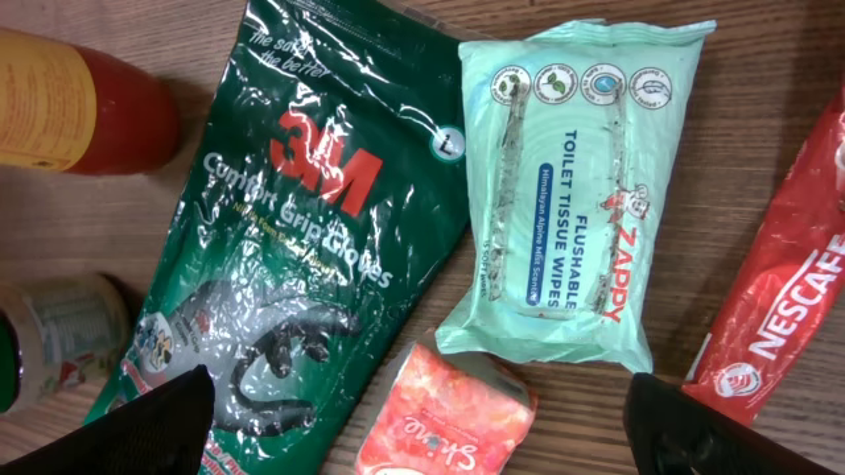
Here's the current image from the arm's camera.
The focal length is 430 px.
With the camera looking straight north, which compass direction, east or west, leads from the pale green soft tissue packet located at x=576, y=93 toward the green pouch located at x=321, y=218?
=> West.
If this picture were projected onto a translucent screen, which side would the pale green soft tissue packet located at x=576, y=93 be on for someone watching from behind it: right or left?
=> Left.
